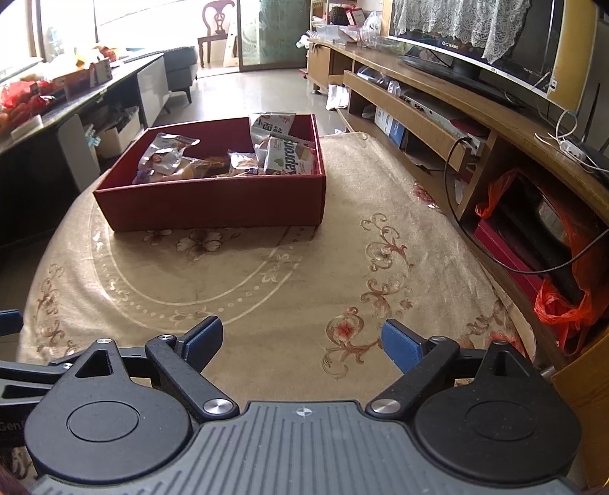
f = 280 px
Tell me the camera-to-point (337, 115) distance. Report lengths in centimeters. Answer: 132.6
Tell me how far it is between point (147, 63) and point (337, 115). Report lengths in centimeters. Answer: 97.4
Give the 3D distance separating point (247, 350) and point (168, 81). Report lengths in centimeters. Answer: 174.3
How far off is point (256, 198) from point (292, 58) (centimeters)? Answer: 273.4
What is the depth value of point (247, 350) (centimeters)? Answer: 23.0
